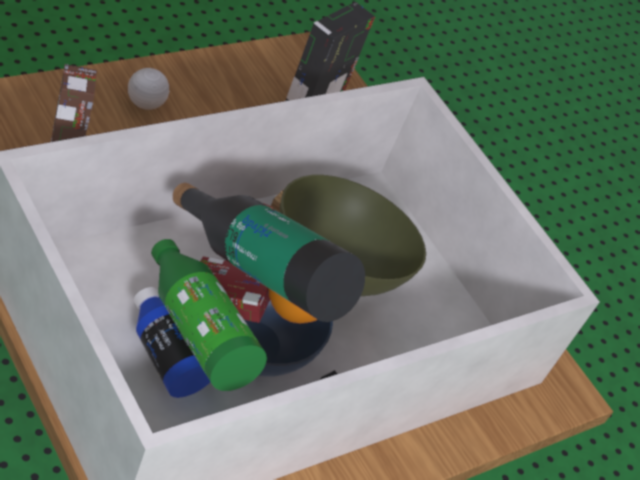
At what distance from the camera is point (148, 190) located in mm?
1532

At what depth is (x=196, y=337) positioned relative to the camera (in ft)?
4.231

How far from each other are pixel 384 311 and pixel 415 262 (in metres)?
0.089

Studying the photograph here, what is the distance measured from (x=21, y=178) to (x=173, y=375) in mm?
279

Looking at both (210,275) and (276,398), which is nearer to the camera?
(276,398)

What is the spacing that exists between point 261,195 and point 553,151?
6.442 ft

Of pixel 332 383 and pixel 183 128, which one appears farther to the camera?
pixel 183 128

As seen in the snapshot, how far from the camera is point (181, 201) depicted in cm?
146.5

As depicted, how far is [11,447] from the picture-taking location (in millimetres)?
2388

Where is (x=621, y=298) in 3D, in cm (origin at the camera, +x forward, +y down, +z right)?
(316.1, 14.9, 76.7)

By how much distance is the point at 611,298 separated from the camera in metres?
3.151

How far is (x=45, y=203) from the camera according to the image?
57.11 inches

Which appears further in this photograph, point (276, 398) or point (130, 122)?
point (130, 122)

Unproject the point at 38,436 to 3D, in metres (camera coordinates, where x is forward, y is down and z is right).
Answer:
(2.420, 0.383, -0.548)

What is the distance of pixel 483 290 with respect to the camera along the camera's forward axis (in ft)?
5.378

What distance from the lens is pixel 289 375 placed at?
148.9cm

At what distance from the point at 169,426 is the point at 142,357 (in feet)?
0.317
